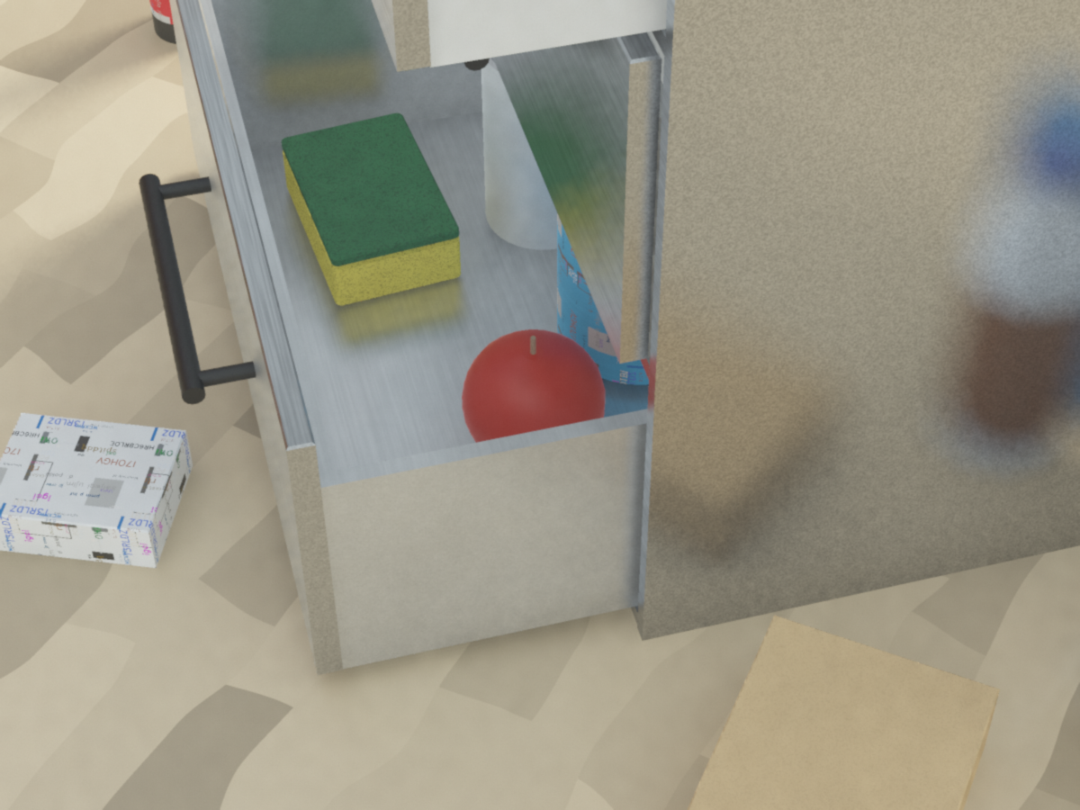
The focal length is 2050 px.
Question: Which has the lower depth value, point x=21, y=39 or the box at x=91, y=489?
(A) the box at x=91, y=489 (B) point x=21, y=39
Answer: (A)

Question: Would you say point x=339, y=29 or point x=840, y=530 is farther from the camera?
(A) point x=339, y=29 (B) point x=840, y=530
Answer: (A)

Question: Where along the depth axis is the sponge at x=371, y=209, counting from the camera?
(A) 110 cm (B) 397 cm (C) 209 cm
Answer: (A)

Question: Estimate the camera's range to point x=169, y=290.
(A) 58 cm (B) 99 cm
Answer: (B)

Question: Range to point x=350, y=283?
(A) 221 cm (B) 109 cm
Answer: (B)

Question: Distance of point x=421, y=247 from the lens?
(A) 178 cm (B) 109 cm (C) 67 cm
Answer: (B)

